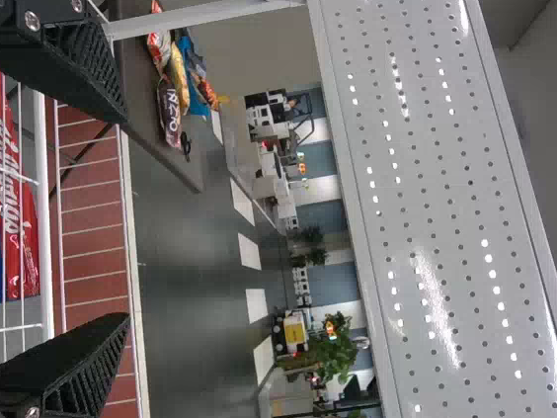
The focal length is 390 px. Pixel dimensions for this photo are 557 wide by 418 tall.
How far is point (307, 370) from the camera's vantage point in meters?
6.61

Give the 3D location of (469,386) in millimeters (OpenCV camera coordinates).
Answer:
(176, 164, 350)

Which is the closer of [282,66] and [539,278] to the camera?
[539,278]

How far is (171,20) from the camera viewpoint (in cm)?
47.3

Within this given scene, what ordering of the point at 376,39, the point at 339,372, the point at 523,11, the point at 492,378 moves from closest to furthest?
the point at 492,378
the point at 376,39
the point at 523,11
the point at 339,372

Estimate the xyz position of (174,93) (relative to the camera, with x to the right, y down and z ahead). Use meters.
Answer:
(-0.377, -0.419, 1.416)

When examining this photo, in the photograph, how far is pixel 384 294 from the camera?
382mm

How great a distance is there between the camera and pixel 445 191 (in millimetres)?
397

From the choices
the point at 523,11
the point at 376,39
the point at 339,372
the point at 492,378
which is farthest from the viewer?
the point at 339,372

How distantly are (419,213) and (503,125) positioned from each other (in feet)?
0.43

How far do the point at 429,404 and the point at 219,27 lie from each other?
2.05m

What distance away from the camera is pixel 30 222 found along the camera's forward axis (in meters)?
0.44

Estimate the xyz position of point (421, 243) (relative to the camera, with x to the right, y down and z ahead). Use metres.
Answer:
(0.143, 0.035, 0.389)

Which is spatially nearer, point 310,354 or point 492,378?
point 492,378

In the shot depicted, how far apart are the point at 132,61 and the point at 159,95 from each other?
0.17 m

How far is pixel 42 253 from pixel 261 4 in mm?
380

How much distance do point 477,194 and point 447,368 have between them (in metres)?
0.17

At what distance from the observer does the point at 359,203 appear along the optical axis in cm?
40.7

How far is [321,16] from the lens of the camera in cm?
45.4

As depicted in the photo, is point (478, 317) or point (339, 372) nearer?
point (478, 317)

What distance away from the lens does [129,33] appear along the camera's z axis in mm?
486

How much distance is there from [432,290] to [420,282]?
0.01 meters

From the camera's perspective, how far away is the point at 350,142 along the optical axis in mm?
419
